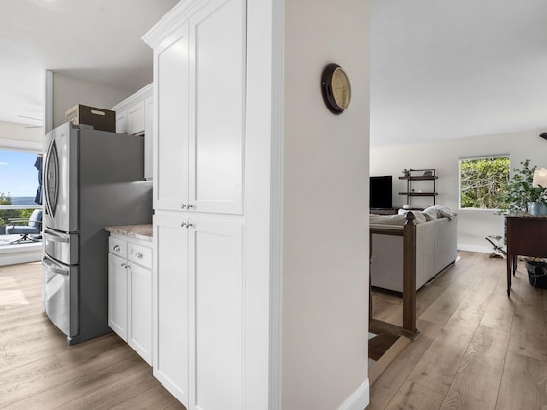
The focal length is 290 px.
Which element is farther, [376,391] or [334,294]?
[376,391]

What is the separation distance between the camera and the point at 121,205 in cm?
256

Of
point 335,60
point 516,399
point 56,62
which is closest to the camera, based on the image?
point 335,60

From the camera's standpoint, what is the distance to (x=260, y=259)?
3.58 ft

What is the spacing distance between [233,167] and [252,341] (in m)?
0.70

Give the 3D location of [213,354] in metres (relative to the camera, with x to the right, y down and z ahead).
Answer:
(-0.27, 0.69, 1.35)

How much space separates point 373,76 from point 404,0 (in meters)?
1.24

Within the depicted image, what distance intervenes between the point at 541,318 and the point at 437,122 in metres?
3.39

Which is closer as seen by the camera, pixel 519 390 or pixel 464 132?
pixel 519 390

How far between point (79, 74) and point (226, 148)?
9.86 feet

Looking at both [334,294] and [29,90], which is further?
[29,90]

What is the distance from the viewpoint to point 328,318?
1.34 metres

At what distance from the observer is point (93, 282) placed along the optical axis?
238cm

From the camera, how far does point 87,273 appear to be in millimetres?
2349

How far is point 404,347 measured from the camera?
224cm

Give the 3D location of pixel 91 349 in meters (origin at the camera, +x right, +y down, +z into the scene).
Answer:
(-1.38, 1.11, 2.24)

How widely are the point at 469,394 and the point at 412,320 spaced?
2.27 feet

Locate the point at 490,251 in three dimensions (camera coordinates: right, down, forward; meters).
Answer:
(4.40, 0.94, 5.82)

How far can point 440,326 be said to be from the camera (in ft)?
8.38

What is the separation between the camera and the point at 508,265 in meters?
3.30

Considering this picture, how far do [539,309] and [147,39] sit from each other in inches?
166

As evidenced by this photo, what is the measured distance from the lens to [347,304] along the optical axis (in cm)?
148

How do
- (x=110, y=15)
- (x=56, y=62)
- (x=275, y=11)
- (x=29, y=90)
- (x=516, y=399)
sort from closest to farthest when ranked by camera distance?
(x=275, y=11) → (x=516, y=399) → (x=110, y=15) → (x=56, y=62) → (x=29, y=90)
